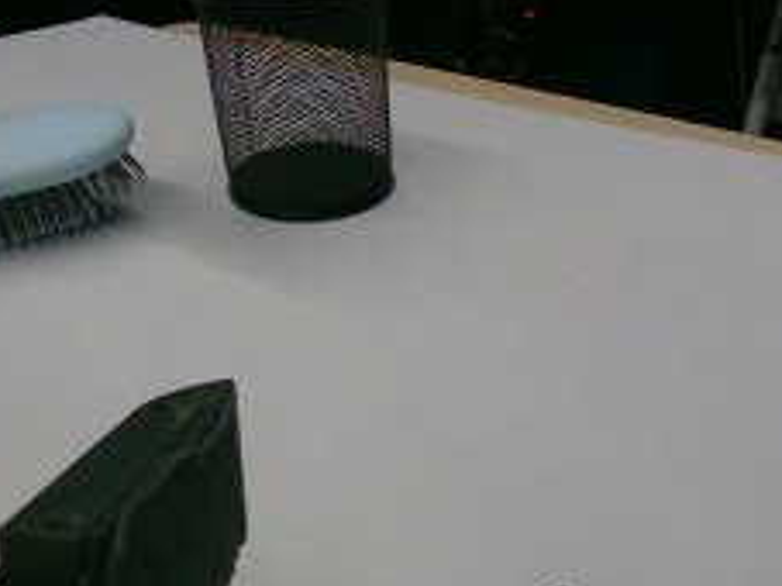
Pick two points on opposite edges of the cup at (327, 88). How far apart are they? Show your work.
Physical size ≈ 7.5 cm
Endpoints: (216, 94), (388, 85)
Size in the image = √((388 - 216)² + (94 - 85)²) = 172 px
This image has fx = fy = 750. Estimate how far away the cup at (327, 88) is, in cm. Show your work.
Depth = focal length · physical size / size in the image = 750 · 7.5 / 172 = 32.7 cm
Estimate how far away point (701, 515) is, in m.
0.214
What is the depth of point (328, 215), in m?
0.353
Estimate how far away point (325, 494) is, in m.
0.219
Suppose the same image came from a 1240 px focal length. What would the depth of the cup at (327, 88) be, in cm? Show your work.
Depth = focal length · physical size / size in the image = 1240 · 7.5 / 172 = 54.1 cm
